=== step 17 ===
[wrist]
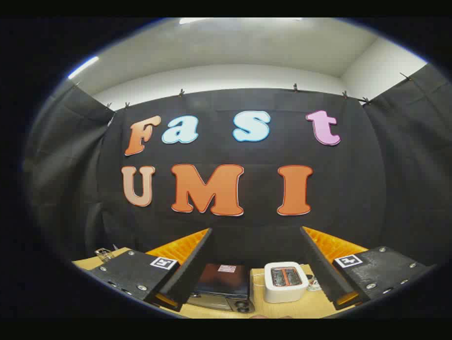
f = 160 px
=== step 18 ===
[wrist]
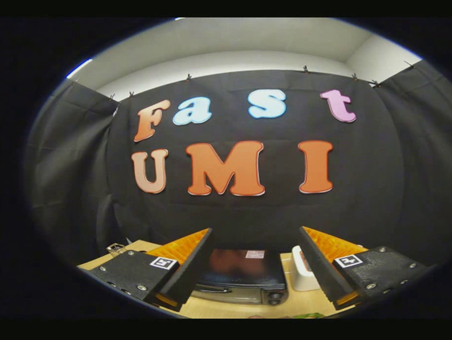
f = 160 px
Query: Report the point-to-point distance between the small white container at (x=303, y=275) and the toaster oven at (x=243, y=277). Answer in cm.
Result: 16.0 cm
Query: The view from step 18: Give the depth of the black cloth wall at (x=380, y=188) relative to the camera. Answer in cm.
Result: 55.8 cm
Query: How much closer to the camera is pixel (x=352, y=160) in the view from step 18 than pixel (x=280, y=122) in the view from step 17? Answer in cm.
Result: 18.3 cm
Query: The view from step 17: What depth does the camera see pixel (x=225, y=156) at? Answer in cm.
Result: 79.9 cm
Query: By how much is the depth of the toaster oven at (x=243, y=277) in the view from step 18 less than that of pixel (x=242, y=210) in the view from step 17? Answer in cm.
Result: 40.5 cm
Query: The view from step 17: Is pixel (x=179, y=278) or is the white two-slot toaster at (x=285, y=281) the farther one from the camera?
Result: the white two-slot toaster at (x=285, y=281)
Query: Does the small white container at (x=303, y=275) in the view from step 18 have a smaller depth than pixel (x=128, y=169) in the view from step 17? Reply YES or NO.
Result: YES
